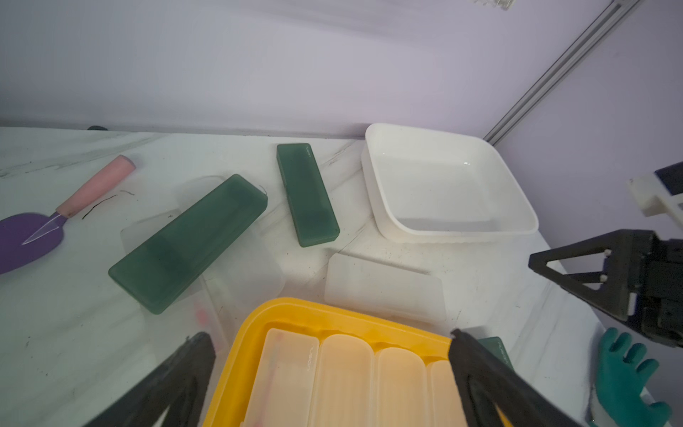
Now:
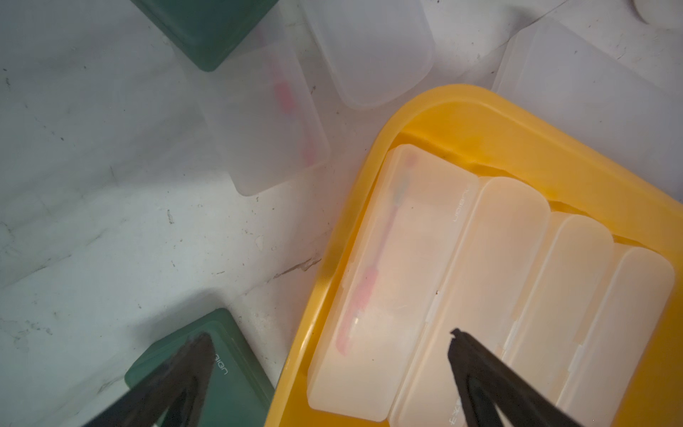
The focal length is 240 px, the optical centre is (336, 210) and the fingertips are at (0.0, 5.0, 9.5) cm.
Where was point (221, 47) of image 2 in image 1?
[167, 302]
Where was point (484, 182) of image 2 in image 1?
[322, 341]
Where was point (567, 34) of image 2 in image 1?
[347, 258]
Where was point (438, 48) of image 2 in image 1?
[289, 273]
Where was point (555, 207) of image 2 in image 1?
[375, 346]
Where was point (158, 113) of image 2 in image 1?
[120, 343]
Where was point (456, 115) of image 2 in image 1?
[287, 310]
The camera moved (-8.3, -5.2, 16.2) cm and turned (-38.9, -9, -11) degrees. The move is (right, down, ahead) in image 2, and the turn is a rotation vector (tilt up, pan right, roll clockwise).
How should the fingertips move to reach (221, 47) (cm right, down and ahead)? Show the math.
Match in image 1: (167, 302)
Lens distortion: small, but non-square pixels can throw off triangulation
Estimated depth ≈ 13.4 cm
Right of the camera ≈ -6.4 cm
Down from the camera ≈ -8.5 cm
From the fingertips = (right, down, depth) − fingertips = (-6.4, -8.5, 13.4) − (0.0, 5.0, 9.5) = (-6.4, -13.5, 3.9) cm
Would the fingertips close on that exact spot? no
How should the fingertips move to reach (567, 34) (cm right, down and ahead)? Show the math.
Match in image 1: (347, 258)
Lens distortion: small
Without the rotation = (347, 258) rotated by (38.9, 9, 11) degrees = (397, 90)
Parallax in x = 397 − 567 = -170 px
Pixels from centre = 397 − 336 = 61 px
Depth = (focal length × move right − pixels from centre × move ahead) ÷ parallax = (240 × (-8.3) − 61 × 16.2) ÷ (-170) = (-1992 − 988.2) ÷ (-170) = -2980.2 ÷ (-170) = 17.5 cm
Right of the camera ≈ 16.9 cm
Down from the camera ≈ -12.0 cm
From the fingertips = (right, down, depth) − fingertips = (16.9, -12.0, 17.5) − (0.0, 5.0, 9.5) = (16.9, -17.0, 8.0) cm
Would the fingertips close on that exact spot? no
